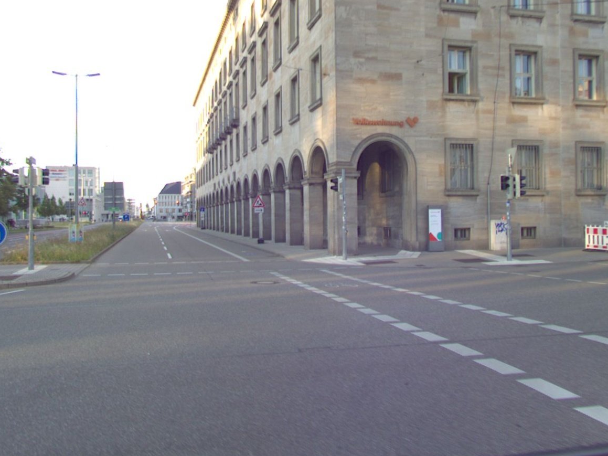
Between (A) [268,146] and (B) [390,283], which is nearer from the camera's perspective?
(B) [390,283]

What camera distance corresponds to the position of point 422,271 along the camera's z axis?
17.9 meters

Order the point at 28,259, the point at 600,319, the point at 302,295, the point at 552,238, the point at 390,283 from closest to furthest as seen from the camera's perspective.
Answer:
the point at 600,319, the point at 302,295, the point at 390,283, the point at 28,259, the point at 552,238

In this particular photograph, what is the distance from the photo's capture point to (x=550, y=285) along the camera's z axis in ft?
43.1

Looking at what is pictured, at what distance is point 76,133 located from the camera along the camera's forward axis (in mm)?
25609

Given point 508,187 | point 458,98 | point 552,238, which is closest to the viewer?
point 508,187

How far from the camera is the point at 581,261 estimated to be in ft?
68.0

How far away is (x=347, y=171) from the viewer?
71.3ft

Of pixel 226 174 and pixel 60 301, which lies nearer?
pixel 60 301

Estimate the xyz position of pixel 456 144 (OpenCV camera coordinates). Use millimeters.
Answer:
(6555, -3529, 23172)

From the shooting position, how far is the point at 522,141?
2415 cm

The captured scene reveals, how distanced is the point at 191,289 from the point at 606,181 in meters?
21.7

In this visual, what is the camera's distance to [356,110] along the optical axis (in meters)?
21.9

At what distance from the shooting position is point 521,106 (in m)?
24.1

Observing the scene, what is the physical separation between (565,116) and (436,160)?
6833mm

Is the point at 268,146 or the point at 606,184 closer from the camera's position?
the point at 606,184

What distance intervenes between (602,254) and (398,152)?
903 centimetres

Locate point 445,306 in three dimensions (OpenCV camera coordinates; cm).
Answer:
(246, 133, 946)

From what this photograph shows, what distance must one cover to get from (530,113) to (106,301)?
20.9 m

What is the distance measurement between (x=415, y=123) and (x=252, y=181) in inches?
733

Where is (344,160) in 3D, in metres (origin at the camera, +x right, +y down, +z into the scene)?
(1.65, -2.73, 21.74)

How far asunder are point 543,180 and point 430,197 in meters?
5.64

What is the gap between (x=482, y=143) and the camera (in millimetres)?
23605
